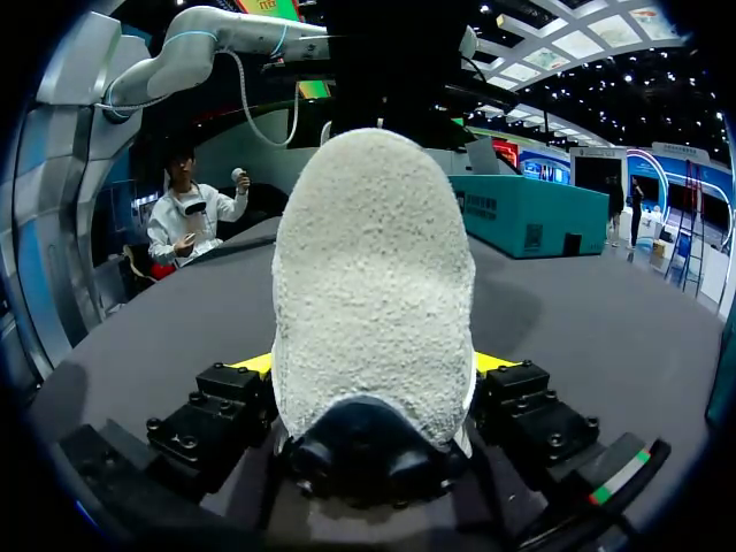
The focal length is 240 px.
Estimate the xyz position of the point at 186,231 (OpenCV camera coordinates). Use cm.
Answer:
(-105.2, -18.8, 107.6)

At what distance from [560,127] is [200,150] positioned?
8640 millimetres

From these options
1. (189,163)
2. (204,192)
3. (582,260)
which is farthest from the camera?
(204,192)

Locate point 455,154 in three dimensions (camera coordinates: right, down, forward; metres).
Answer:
(0.903, -1.203, 2.363)

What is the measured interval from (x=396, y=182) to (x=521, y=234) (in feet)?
1.250

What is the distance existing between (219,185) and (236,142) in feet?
1.762

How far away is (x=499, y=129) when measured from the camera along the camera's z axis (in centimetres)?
521.0

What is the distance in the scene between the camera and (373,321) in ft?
0.199

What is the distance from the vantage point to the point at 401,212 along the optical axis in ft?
0.203

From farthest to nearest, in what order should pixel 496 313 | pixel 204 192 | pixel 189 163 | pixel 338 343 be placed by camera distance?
1. pixel 204 192
2. pixel 189 163
3. pixel 496 313
4. pixel 338 343

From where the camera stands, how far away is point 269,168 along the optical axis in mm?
2291

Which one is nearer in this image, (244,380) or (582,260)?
(244,380)

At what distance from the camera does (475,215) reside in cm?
50.6

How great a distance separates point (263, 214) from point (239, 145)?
0.873 meters

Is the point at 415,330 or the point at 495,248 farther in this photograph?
the point at 495,248

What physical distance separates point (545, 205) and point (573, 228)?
0.099 metres

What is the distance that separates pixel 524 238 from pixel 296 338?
1.337 ft

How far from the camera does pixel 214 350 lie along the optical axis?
6.46 inches

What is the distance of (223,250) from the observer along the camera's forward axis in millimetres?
470

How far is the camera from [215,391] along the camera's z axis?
0.203ft

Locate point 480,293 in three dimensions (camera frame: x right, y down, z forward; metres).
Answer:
(0.123, 0.033, 0.261)

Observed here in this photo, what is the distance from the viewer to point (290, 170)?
7.611 feet

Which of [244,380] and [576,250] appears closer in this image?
[244,380]
